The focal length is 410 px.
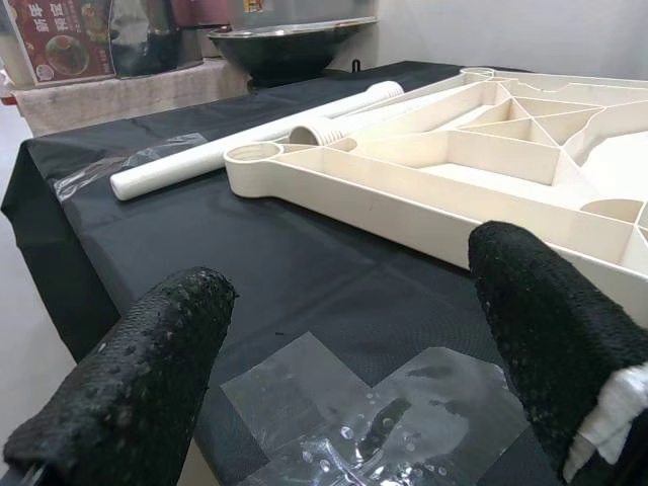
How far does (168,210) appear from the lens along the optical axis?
1.237ft

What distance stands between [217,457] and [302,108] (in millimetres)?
555

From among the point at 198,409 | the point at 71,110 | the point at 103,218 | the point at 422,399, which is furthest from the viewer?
the point at 71,110

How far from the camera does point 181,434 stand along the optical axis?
0.07m

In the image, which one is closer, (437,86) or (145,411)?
(145,411)

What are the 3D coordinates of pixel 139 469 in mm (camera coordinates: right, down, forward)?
(-28, 34, 60)

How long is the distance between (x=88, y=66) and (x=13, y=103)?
0.19 meters

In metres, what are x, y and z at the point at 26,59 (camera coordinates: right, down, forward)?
(-0.696, -0.422, 0.949)

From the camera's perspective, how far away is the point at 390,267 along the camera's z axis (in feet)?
0.93

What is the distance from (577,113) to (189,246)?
15.79 inches

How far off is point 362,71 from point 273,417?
2.813ft

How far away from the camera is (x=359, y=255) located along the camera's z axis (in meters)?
0.30

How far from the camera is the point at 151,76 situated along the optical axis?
3.530 ft

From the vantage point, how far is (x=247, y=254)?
1.007ft

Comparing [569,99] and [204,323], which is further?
[569,99]

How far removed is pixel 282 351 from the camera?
22.3 cm

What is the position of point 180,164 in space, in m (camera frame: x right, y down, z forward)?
(-0.149, -0.078, 0.415)

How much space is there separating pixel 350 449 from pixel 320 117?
0.32m

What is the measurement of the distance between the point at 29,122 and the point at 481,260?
1162 mm

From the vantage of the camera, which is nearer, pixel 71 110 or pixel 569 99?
pixel 569 99

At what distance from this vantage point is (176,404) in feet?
0.23

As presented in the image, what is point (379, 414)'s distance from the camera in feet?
0.61

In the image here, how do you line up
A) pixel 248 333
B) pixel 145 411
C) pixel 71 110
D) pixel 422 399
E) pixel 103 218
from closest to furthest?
1. pixel 145 411
2. pixel 422 399
3. pixel 248 333
4. pixel 103 218
5. pixel 71 110
